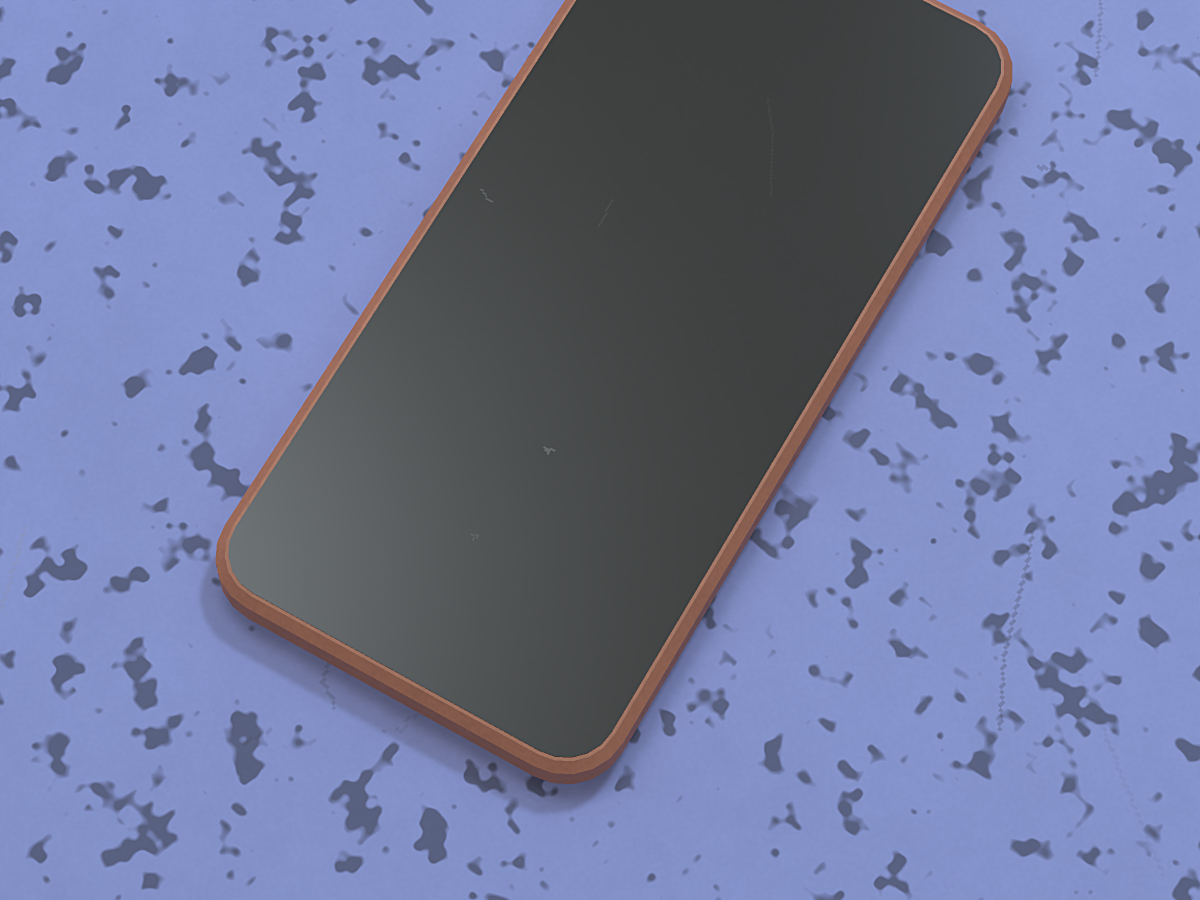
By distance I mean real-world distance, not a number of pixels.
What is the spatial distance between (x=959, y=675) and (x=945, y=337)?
0.055 meters

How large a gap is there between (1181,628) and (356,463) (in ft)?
0.416

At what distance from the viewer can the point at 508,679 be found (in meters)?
0.578

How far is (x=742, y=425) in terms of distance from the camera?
23.38 inches

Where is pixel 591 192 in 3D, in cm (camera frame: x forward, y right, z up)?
(60.8, -0.1, 4.0)

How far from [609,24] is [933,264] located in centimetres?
6.4

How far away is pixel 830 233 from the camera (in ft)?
1.989

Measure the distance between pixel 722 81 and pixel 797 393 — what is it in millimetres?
54

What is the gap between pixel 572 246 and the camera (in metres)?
0.604

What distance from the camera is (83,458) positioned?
59.9cm

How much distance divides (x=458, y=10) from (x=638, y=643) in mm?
114

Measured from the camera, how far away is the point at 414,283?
60.2 centimetres

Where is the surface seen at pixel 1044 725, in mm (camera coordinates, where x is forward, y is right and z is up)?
(586, 66, -41)

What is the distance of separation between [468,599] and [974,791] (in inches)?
3.16

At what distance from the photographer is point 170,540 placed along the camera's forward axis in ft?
1.949

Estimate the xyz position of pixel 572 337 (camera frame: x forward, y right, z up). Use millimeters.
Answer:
(599, -4, 17)

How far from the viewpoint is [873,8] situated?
0.621 m

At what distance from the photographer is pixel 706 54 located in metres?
0.617
